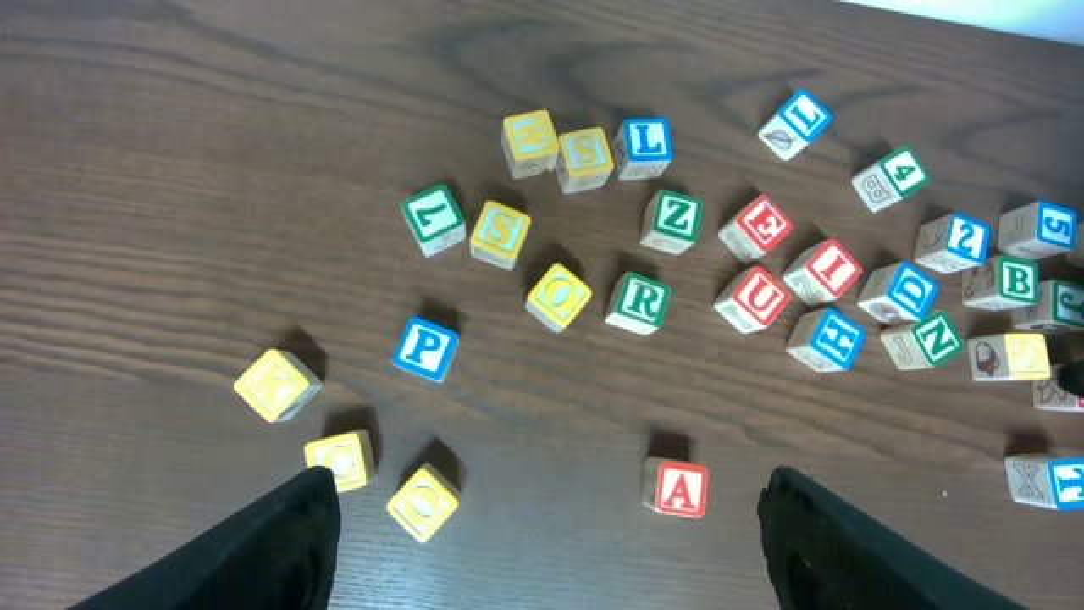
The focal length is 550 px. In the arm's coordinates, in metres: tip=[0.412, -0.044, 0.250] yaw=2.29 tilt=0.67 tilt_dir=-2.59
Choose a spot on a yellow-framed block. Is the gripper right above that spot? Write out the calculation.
Yellow-framed block: pixel (559, 297)
Going straight down, the gripper lands at: (487, 442)
Gap right in the picture ≈ 0.040 m
Gap up in the picture ≈ 0.088 m
Picture right, in the arm's axes = (cos(yaw), sin(yaw)) = (cos(2.29), sin(2.29)) = (-0.659, 0.752)
Picture up, in the arm's axes = (-sin(yaw), cos(yaw)) = (-0.752, -0.659)
Move = gap right · picture right + gap up · picture up = 0.040 · (-0.659, 0.752) + 0.088 · (-0.752, -0.659) = (-0.093, -0.028) m
Goal = tip + move = (0.412, -0.044) + (-0.093, -0.028) = (0.319, -0.072) m
Length of the move = √((-0.093)² + (-0.028)²) = 0.097 m
Lined up (within 0.02 m)? 0.097 ≥ 0.02, so no
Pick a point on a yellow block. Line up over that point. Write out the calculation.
Yellow block: pixel (341, 451)
Going straight down, the gripper lands at: (487, 442)
Gap right in the picture ≈ -0.082 m
Gap up in the picture ≈ -0.004 m
Picture right, in the arm's axes = (cos(yaw), sin(yaw)) = (cos(2.29), sin(2.29)) = (-0.659, 0.752)
Picture up, in the arm's axes = (-sin(yaw), cos(yaw)) = (-0.752, -0.659)
Move = gap right · picture right + gap up · picture up = -0.082 · (-0.659, 0.752) + (-0.004) · (-0.752, -0.659) = (0.057, -0.059) m
Goal = tip + move = (0.412, -0.044) + (0.057, -0.059) = (0.469, -0.103) m
Length of the move = √(0.057² + (-0.059)²) = 0.082 m
Already lined up (within 0.02 m)? 0.082 ≥ 0.02, so no
